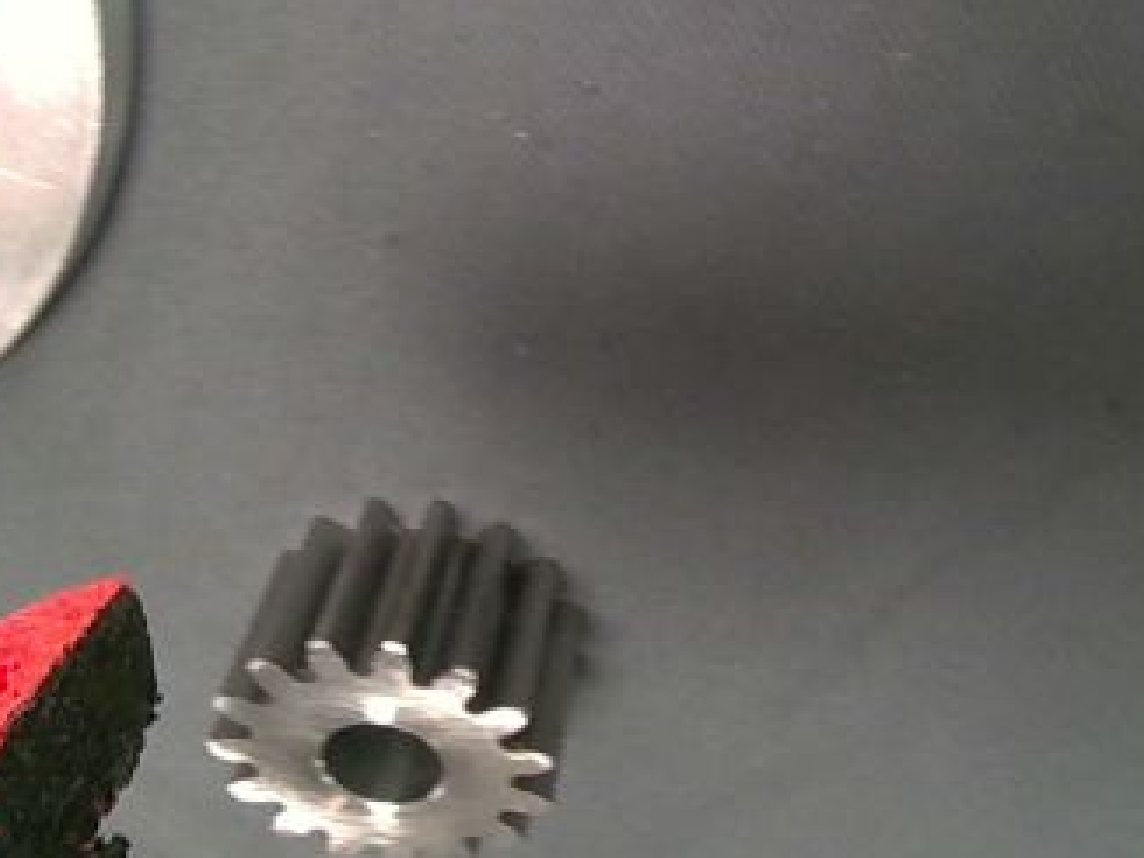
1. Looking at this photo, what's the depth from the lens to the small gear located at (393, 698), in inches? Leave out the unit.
6.1
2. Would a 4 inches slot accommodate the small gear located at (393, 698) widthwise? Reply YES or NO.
YES
